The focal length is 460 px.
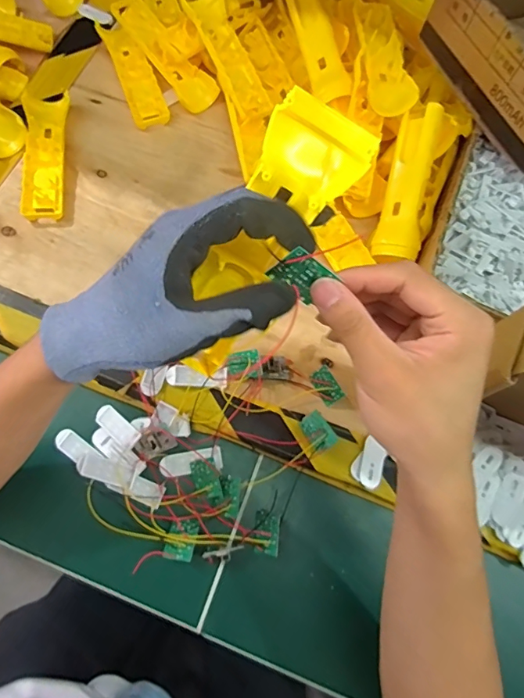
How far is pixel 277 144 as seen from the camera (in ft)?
0.73

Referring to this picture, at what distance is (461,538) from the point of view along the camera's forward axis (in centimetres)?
27.5

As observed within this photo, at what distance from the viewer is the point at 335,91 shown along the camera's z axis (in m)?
0.52

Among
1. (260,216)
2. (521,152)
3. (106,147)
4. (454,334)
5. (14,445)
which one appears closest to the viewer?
(260,216)

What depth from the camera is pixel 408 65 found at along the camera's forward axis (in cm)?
61.5

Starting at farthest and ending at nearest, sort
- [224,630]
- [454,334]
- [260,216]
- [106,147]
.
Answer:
[106,147] > [224,630] > [454,334] > [260,216]

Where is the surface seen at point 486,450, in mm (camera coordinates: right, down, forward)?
(203, 91, 445)

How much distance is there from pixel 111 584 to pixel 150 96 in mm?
531

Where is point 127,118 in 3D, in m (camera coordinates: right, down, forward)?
(-0.162, -0.278, 0.529)

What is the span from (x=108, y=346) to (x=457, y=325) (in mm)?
179

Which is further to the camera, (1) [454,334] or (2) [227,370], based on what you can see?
(2) [227,370]

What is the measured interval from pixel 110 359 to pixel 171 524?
9.50 inches

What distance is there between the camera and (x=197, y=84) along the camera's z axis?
545 mm

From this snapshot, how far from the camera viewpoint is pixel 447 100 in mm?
545

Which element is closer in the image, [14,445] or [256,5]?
[14,445]

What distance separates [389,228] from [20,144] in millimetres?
420

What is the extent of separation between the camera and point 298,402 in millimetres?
457

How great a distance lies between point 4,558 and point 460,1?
1300 mm

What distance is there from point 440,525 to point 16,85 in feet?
2.04

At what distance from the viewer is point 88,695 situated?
470 mm

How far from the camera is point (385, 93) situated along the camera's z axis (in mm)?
495

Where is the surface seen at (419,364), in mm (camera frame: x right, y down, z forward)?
(79, 7, 243)

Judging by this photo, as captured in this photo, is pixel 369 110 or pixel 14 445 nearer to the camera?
pixel 14 445
